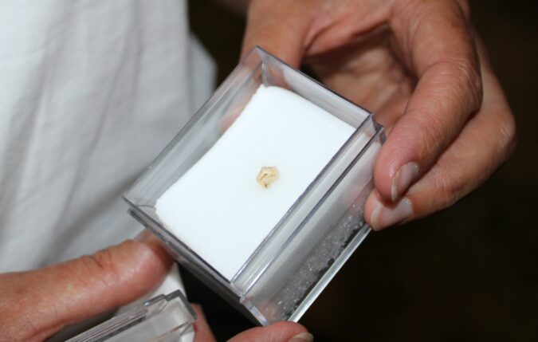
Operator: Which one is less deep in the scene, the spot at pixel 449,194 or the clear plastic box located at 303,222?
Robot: the clear plastic box located at 303,222
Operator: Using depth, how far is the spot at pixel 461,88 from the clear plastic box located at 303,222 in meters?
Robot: 0.080 metres
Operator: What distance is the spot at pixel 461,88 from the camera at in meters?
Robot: 0.316 metres
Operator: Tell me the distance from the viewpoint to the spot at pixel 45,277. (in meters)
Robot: 0.301 metres
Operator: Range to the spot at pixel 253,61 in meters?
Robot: 0.300 metres
